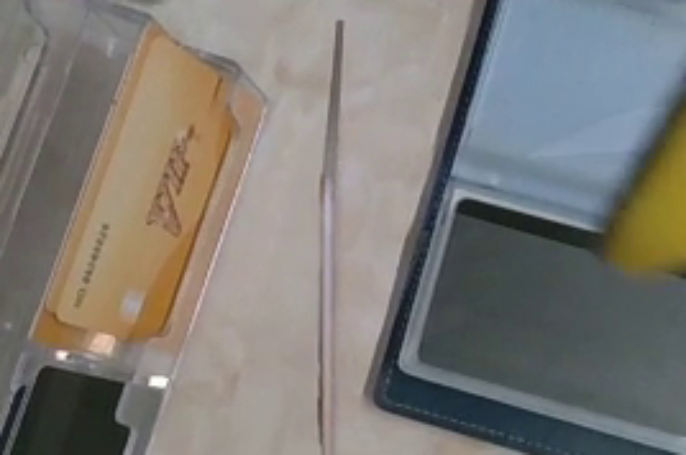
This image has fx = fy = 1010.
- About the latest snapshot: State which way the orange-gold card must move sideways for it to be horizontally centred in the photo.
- right
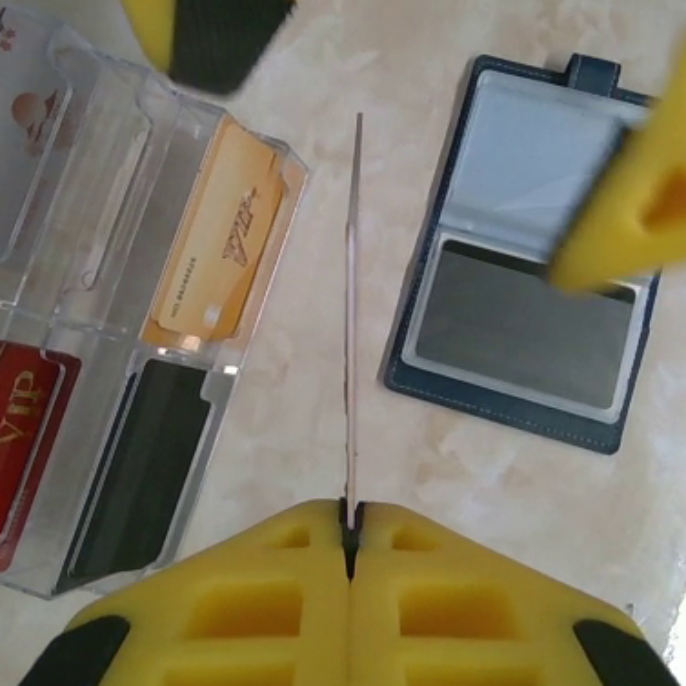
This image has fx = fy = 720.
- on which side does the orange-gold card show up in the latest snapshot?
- left
